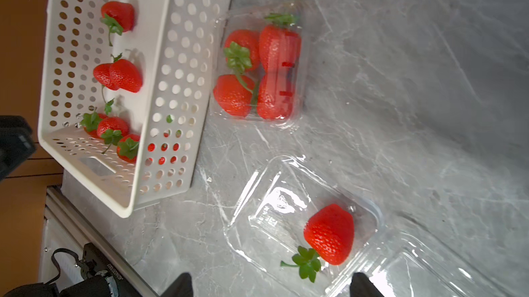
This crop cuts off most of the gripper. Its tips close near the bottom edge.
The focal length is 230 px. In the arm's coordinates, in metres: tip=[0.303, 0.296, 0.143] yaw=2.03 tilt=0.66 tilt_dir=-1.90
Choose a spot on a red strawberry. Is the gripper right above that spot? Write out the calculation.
Red strawberry: pixel (328, 233)
Spot straight below the gripper: (332, 224)
Error right in the image ≈ -0.002 m
Error up in the image ≈ -0.006 m
Image right, in the arm's axes = (cos(yaw), sin(yaw)) = (cos(2.03), sin(2.03)) = (-0.443, 0.896)
Image up, in the arm's axes = (-sin(yaw), cos(yaw)) = (-0.896, -0.443)
Move = error right × image right + error up × image up = -0.002 × (-0.443, 0.896) + (-0.006) × (-0.896, -0.443) = (0.006, 0.001) m
Target = tip + move = (0.303, 0.296) + (0.006, 0.001) = (0.309, 0.297) m
Distance to move = √(0.006² + 0.001²) = 0.006 m
Lined up (within 0.02 m)? 0.006 < 0.02, so yes
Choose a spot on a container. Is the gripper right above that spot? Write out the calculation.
Container: pixel (286, 192)
Spot straight below the gripper: (332, 224)
Error right in the image ≈ -0.056 m
Error up in the image ≈ 0.015 m
Image right, in the arm's axes = (cos(yaw), sin(yaw)) = (cos(2.03), sin(2.03)) = (-0.443, 0.896)
Image up, in the arm's axes = (-sin(yaw), cos(yaw)) = (-0.896, -0.443)
Move = error right × image right + error up × image up = -0.056 × (-0.443, 0.896) + 0.015 × (-0.896, -0.443) = (0.011, -0.057) m
Target = tip + move = (0.303, 0.296) + (0.011, -0.057) = (0.314, 0.239) m
Distance to move = √(0.011² + (-0.057)²) = 0.058 m
Lined up (within 0.02 m)? 0.058 ≥ 0.02, so no
